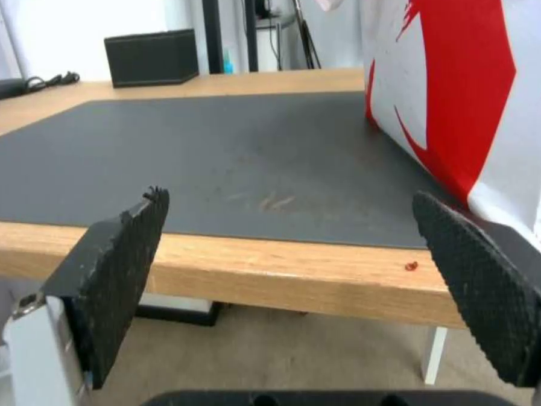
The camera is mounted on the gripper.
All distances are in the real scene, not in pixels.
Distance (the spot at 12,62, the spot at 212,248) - 110.7 centimetres.
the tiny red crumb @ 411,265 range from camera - 18.5 centimetres.
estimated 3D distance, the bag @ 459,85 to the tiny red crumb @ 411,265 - 9.0 centimetres.
